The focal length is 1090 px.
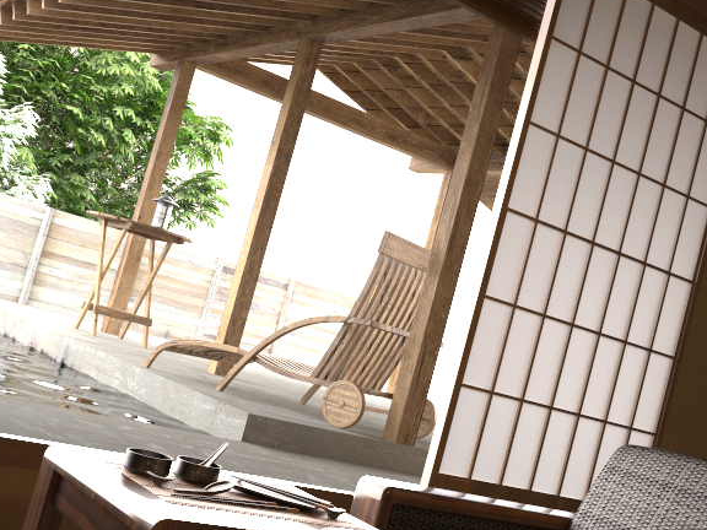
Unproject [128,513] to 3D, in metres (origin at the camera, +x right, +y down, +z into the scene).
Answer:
(-0.35, 0.39, 1.73)

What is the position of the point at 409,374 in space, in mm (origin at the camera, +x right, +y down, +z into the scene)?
(234, 459, 4530)

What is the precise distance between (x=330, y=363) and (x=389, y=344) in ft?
1.26

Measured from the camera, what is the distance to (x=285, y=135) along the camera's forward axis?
241 inches

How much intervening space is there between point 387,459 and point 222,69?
4.13 meters

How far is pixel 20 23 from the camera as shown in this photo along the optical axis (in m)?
6.75

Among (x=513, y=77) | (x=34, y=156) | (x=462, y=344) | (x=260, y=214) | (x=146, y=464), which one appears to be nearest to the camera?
(x=146, y=464)

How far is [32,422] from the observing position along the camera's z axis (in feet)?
10.6

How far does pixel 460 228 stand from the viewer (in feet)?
15.0

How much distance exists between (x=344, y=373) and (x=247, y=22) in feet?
7.91

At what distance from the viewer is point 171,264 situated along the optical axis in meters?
9.35

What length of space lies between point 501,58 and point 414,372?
1.38m

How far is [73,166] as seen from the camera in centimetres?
1716

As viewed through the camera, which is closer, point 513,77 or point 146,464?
point 146,464

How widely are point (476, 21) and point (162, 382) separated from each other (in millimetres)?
2676

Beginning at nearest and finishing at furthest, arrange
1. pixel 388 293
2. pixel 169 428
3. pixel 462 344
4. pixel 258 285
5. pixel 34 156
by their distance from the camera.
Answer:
pixel 462 344 < pixel 169 428 < pixel 388 293 < pixel 258 285 < pixel 34 156

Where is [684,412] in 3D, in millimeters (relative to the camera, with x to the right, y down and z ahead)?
(1221, 547, 3923)

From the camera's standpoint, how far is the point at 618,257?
12.1ft

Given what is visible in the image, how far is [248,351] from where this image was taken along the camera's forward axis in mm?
4854

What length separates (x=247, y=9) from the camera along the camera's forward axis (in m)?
5.93

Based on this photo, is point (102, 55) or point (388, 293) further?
point (102, 55)

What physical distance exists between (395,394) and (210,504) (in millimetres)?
2745

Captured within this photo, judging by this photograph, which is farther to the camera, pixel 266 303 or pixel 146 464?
pixel 266 303
